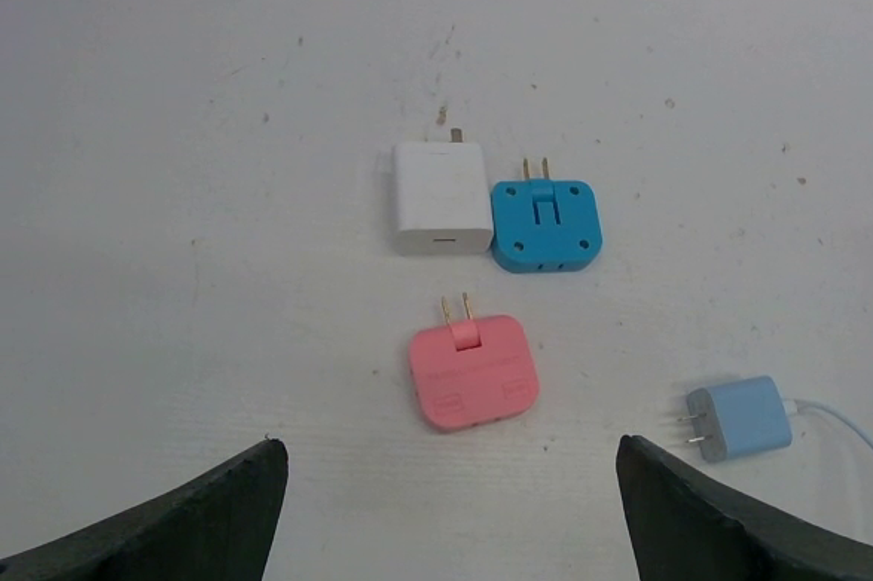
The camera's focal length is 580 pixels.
Should you shift left or right to be lined up with the white adapter seen at (443, 213)?
Left
In this wrist-cam shot, is the blue adapter seen at (546, 220) right of the fingers? (yes/no)
Yes
Project the fingertip-to-pink adapter seen at (470, 364) vector onto the approach axis: how long is it? In mm, please.
119 mm
would 90 mm of forward travel leave the gripper short of the white adapter seen at (443, 213)
(yes/no)
Yes
Need the left-right offset of the pink adapter seen at (470, 364) wrt the fingertips. In mm, please.
1 mm right
